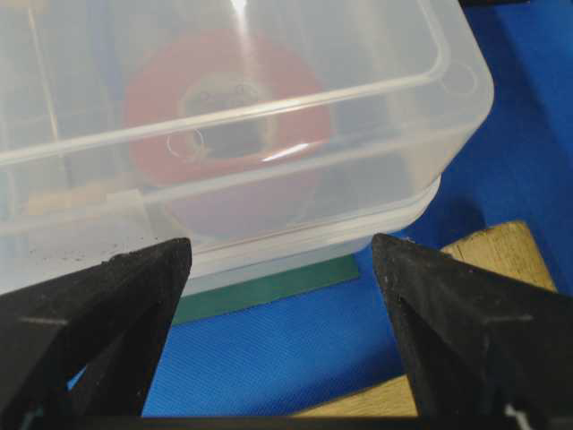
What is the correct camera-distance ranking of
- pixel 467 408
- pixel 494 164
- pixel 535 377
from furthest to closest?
pixel 494 164, pixel 467 408, pixel 535 377

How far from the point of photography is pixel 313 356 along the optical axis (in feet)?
0.887

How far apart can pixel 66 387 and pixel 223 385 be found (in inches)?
7.10

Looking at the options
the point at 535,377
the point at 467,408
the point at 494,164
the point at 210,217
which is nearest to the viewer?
the point at 535,377

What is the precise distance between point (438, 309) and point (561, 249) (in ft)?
0.724

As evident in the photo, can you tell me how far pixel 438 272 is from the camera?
114 mm

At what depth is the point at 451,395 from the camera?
4.59 inches

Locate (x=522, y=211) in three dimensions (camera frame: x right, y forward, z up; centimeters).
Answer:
(12.5, 30.3, 0.6)

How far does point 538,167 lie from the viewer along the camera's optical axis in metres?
0.313

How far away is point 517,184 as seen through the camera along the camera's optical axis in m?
0.308

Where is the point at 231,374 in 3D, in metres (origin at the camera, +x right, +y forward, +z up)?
(-0.023, 0.265, -0.069)

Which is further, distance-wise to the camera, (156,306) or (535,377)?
(156,306)

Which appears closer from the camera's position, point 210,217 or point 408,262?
point 408,262

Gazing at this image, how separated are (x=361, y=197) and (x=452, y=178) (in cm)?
10.2

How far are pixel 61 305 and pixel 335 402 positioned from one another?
18.4 cm

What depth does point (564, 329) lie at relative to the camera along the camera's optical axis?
0.275 ft

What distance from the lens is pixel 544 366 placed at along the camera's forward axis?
7.8 centimetres

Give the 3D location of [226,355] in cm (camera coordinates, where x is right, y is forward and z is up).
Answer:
(-2.6, 26.8, -6.1)

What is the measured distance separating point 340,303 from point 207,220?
3.79 inches

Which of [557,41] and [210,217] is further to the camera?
[557,41]

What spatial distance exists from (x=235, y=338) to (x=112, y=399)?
155 mm

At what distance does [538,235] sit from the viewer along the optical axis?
0.980 feet

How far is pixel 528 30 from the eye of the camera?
0.345m
